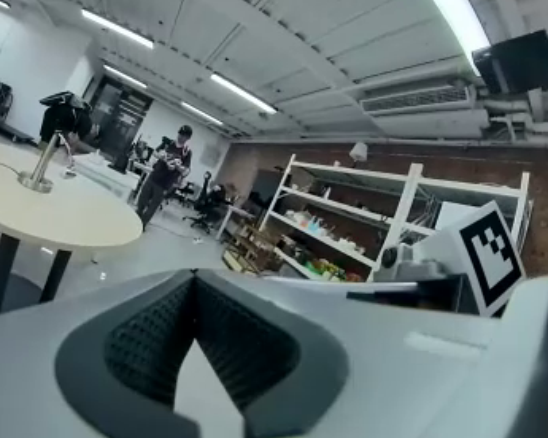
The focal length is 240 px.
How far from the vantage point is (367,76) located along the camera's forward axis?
2623 mm

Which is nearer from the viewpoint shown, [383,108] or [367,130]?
[383,108]

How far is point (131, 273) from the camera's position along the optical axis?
2.002 meters

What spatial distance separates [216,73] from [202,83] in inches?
62.20

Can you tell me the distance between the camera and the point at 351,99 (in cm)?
289.0

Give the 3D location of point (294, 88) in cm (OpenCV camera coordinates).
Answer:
(42.4, -201.7, 350.1)

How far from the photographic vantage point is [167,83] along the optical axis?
14.562 ft

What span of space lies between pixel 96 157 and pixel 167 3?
2.307 metres

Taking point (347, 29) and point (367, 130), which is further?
point (367, 130)

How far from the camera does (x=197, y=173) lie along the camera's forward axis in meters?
5.293

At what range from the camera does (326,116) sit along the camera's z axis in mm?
4128

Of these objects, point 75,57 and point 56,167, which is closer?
point 56,167

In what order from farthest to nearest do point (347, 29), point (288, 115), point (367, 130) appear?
point (288, 115), point (367, 130), point (347, 29)

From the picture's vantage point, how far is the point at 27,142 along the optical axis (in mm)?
2996

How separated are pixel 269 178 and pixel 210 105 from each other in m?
2.272

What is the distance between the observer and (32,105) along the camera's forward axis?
2.752 metres

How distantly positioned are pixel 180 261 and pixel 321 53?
3.092 meters

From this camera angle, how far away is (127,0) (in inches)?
79.41

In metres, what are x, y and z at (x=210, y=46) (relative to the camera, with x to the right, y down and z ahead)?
(-0.827, -2.597, 2.929)

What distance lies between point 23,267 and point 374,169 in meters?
4.042

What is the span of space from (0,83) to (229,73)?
4.721 m

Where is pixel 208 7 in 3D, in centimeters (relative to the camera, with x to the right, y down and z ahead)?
(-59.5, -243.6, 201.3)

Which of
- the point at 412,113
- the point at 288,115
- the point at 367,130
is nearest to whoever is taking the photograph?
the point at 412,113
